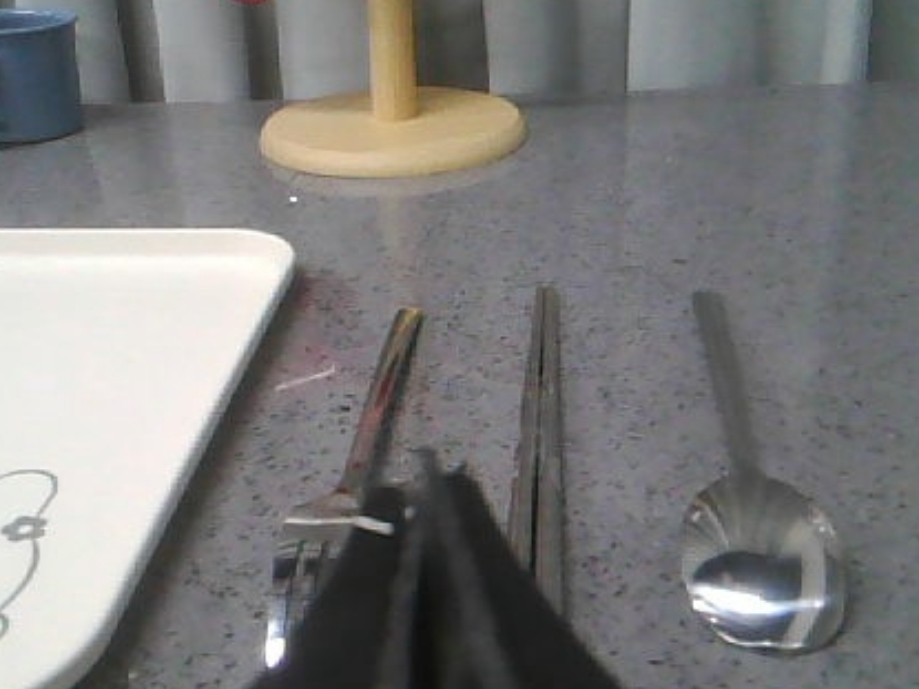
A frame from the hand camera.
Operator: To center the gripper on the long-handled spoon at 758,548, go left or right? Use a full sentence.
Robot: To line up with the long-handled spoon at 758,548, the gripper must shift right.
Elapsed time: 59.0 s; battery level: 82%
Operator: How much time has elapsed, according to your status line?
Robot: 59.0 s
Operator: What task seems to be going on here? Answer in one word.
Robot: Tableware-arranging
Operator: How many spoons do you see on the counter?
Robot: There is one spoon.
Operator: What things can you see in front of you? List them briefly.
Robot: White tray, fork, chopsticks, spoon, wooden stand, blue cup
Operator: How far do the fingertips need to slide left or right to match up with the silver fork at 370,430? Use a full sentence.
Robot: The off-center distance of the silver fork at 370,430 from the gripper centerline is 1.5 cm left.
